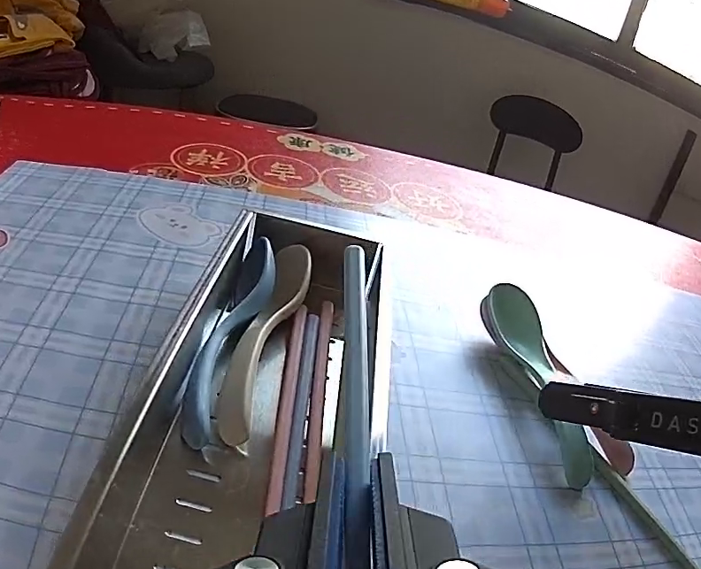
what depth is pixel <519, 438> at 276 millimetres
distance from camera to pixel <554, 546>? 217 millimetres
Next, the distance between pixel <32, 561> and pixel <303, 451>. 125 millimetres
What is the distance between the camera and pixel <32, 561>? 154 millimetres
